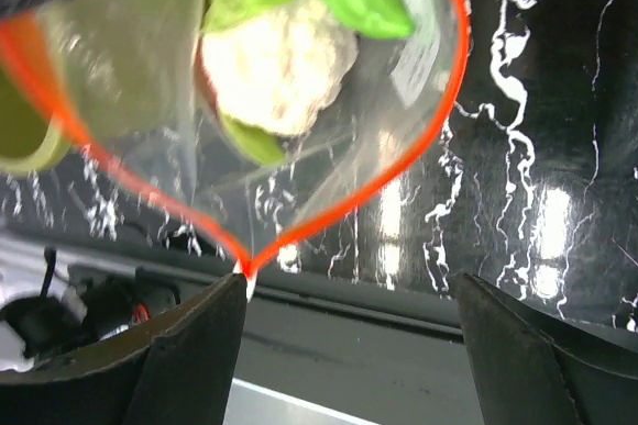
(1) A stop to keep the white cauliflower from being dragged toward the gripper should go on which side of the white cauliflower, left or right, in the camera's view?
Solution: Right
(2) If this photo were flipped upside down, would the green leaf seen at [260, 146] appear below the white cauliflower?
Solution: No
